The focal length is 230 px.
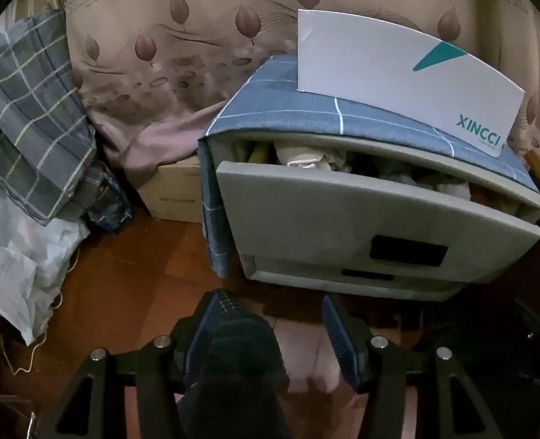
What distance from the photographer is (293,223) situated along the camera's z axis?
23.8 cm

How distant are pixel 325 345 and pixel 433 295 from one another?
27.3cm

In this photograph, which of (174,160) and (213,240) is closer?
(213,240)

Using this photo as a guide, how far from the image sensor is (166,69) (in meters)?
0.46

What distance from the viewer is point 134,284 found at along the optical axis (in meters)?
0.57

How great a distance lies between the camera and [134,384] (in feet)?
0.19

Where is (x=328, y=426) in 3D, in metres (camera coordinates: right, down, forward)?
(0.129, 0.443, 0.338)

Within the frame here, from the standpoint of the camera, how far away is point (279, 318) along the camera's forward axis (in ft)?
1.67

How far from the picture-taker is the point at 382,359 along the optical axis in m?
0.06

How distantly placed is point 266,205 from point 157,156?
443 millimetres

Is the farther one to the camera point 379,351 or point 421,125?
point 421,125

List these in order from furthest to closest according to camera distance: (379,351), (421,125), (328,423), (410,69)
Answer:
(328,423) > (421,125) > (410,69) > (379,351)

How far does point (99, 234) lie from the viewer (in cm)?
69.7

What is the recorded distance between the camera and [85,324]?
48.2 cm

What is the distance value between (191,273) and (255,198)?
1.494 ft

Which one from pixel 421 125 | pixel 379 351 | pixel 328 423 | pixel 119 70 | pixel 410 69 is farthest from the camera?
pixel 119 70

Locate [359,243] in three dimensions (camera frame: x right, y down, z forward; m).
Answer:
(0.098, 0.025, 0.240)

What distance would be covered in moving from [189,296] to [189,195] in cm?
27.0

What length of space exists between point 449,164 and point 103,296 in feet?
2.74

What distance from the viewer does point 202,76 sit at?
1.571 feet

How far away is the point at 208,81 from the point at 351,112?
0.44 meters

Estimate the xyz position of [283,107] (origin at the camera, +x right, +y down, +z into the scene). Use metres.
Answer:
(0.014, -0.116, 0.221)

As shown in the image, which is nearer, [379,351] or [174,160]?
[379,351]
